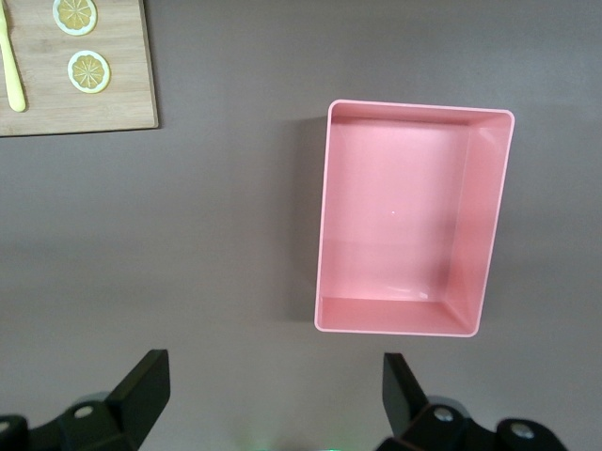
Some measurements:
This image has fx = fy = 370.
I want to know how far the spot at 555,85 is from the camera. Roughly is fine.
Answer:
55 cm
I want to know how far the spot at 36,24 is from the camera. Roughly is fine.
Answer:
52 cm
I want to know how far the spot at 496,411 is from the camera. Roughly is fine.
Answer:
68 cm
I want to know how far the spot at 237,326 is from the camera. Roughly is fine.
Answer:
63 cm
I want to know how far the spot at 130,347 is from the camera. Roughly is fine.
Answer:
64 cm
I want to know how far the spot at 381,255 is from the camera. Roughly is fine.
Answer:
61 cm
